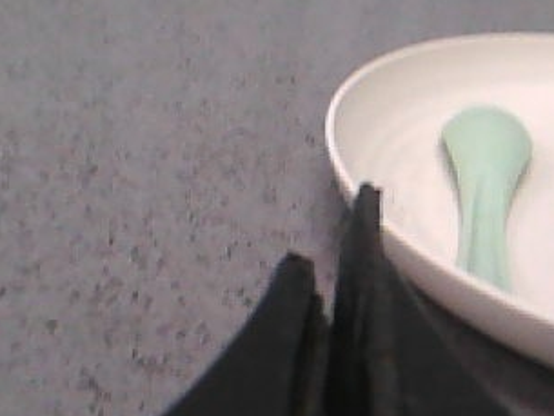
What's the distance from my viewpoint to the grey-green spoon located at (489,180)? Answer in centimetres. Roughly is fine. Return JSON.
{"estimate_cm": 31}
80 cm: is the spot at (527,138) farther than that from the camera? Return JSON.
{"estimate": false}
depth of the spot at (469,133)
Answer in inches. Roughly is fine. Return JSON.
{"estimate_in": 13}
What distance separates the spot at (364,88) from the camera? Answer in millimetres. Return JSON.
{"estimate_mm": 337}
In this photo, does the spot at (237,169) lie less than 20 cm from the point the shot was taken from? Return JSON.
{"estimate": false}
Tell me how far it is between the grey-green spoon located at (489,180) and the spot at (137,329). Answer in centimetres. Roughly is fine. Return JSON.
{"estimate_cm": 13}
